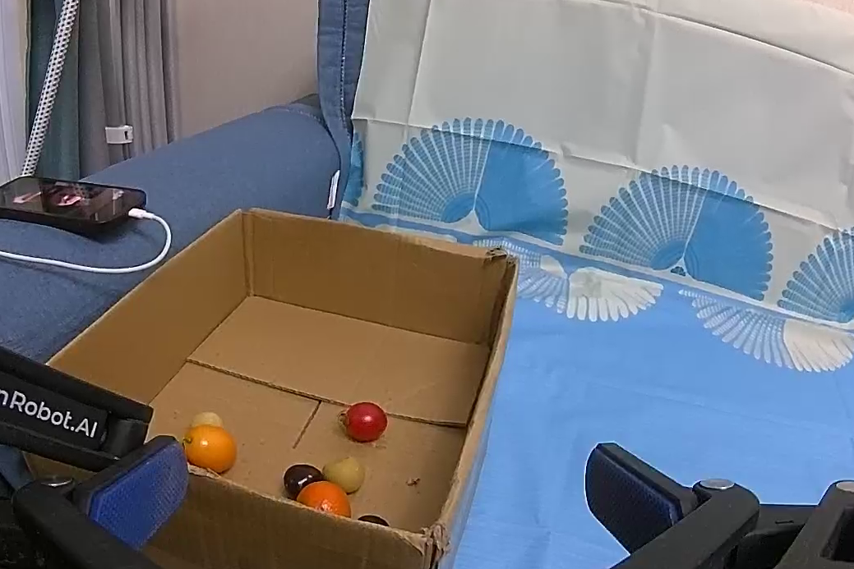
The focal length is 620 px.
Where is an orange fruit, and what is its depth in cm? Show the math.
Pixel: (208, 445)
Edges: (184, 438), (235, 455)
Span in the image = √((235 − 184)² + (455 − 438)²) = 54 px
Real span ≈ 3.9 cm
Depth = focal length × real span ÷ span in the image = 620 × 3.9 ÷ 54 = 44.8 cm
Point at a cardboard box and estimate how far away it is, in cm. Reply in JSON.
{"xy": [280, 318], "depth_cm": 62.4}
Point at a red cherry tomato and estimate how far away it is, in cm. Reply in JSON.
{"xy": [362, 419], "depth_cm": 47.3}
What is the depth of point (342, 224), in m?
0.594
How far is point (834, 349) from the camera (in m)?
0.653
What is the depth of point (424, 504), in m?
0.423
